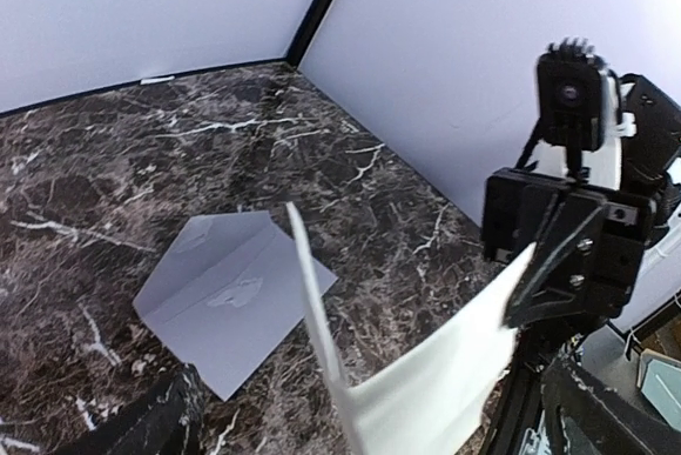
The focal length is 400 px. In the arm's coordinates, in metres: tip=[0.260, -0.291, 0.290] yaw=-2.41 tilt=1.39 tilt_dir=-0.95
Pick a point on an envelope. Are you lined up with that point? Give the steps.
Envelope: pixel (217, 301)
Spot straight below the gripper: (349, 405)
Gap right in the picture ≈ -0.024 m
Gap up in the picture ≈ 0.189 m
Picture right, in the arm's axes = (cos(yaw), sin(yaw)) = (cos(-2.41), sin(-2.41)) = (-0.744, -0.668)
Picture up, in the arm's axes = (-sin(yaw), cos(yaw)) = (0.668, -0.744)
Move = gap right × picture right + gap up × picture up = -0.024 × (-0.744, -0.668) + 0.189 × (0.668, -0.744) = (0.144, -0.125) m
Goal = tip + move = (0.260, -0.291) + (0.144, -0.125) = (0.404, -0.416) m
Distance to move = √(0.144² + (-0.125)²) = 0.191 m
Lined up (within 0.02 m)? 0.191 ≥ 0.02, so no
